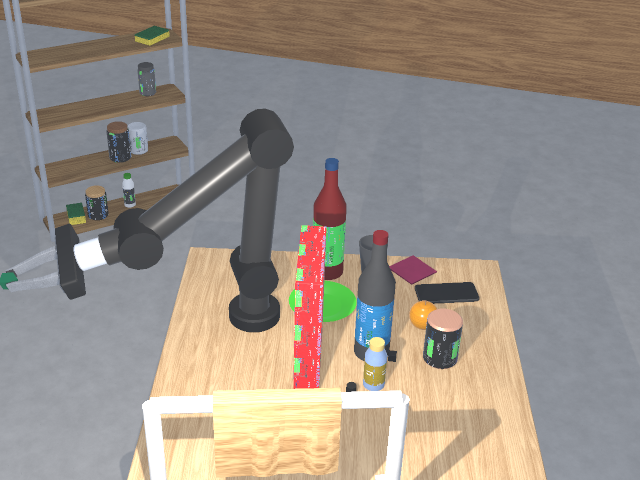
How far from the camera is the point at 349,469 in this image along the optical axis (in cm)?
167.7

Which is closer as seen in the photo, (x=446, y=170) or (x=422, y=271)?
(x=422, y=271)

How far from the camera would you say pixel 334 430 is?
4.748 ft

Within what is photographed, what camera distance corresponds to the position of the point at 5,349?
9.769ft

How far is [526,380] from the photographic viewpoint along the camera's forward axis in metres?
2.93

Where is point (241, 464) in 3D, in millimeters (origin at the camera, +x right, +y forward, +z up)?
(-127, 1472, -363)

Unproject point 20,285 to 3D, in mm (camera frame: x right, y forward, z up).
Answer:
(-585, 1779, -89)

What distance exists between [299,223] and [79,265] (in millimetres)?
1920

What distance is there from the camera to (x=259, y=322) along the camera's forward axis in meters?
1.98

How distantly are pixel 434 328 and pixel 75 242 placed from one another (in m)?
0.75

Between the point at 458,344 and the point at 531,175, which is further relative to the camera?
the point at 531,175

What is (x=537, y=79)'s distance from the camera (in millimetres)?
4741

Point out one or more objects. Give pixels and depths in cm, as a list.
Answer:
- tile [412, 269]: 220.2 cm
- phone [447, 292]: 212.2 cm

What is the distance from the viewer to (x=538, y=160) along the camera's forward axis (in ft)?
13.64

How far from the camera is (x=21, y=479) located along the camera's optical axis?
2530 mm

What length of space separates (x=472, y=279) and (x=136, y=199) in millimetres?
1937

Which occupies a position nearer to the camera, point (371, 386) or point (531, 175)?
point (371, 386)

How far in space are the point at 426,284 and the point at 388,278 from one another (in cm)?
34.4
